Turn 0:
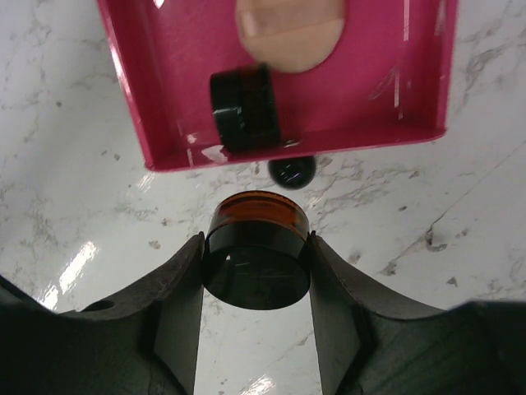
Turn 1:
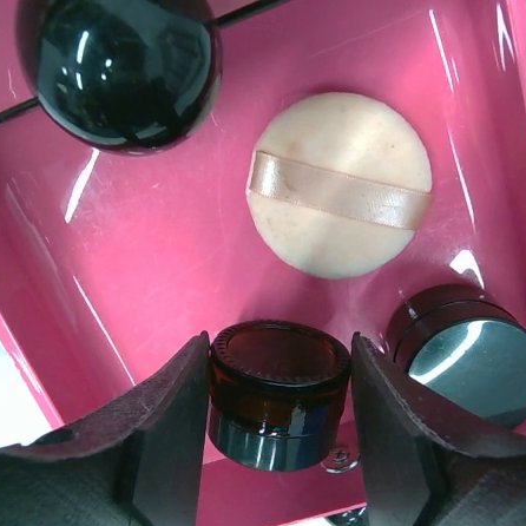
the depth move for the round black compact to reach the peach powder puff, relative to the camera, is farther
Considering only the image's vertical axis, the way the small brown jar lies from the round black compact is down.
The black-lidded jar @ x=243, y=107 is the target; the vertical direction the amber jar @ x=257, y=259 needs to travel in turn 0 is up.
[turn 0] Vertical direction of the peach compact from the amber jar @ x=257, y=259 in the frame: up
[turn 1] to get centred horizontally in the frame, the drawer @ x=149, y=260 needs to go right.
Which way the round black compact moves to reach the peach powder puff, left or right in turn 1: right.
